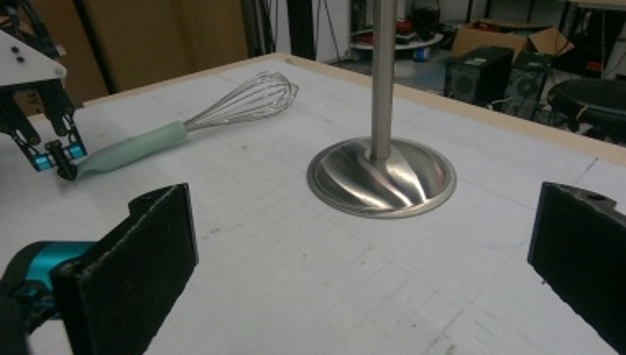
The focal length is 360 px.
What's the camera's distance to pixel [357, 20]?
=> 2.929 meters
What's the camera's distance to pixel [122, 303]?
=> 0.062 meters
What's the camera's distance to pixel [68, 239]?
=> 0.310 meters
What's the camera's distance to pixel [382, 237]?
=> 0.284 meters
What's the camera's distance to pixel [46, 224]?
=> 0.329 meters
